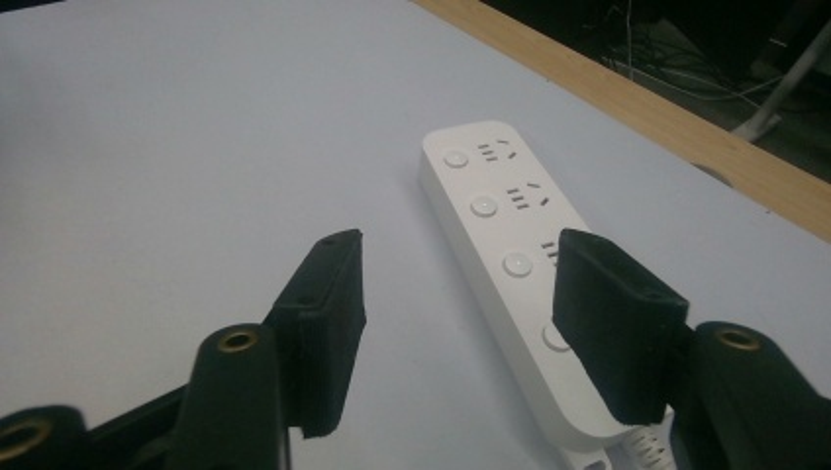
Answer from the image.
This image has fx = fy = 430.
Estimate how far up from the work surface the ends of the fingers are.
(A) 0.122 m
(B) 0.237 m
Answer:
(A) 0.122 m
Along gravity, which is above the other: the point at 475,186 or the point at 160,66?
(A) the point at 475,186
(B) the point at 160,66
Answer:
(A) the point at 475,186
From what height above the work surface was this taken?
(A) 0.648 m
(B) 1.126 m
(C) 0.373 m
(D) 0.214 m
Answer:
(D) 0.214 m
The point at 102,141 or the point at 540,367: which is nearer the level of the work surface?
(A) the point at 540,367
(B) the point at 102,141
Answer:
(B) the point at 102,141
